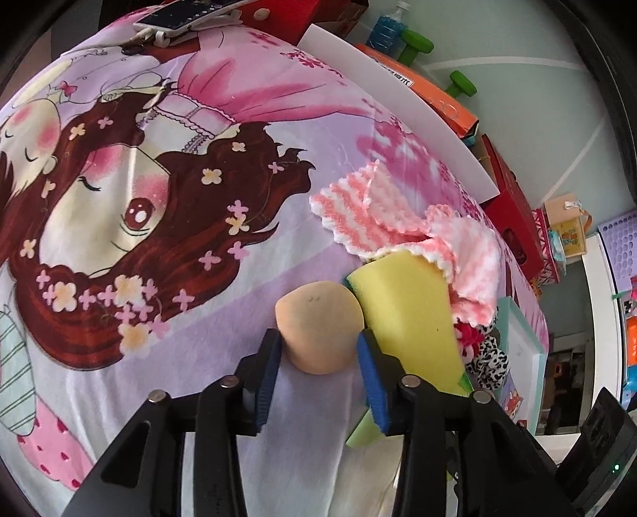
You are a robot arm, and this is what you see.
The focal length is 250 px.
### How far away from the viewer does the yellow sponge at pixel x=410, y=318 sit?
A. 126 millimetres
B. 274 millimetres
A

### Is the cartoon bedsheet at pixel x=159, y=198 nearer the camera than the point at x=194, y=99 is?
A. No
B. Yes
B

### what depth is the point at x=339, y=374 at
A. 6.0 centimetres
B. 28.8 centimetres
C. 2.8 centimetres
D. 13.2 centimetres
D

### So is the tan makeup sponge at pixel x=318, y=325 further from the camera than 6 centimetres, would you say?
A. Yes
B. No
A

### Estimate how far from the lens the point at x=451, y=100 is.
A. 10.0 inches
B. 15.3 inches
A

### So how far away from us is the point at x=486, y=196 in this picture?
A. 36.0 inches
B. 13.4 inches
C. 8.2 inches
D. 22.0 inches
B

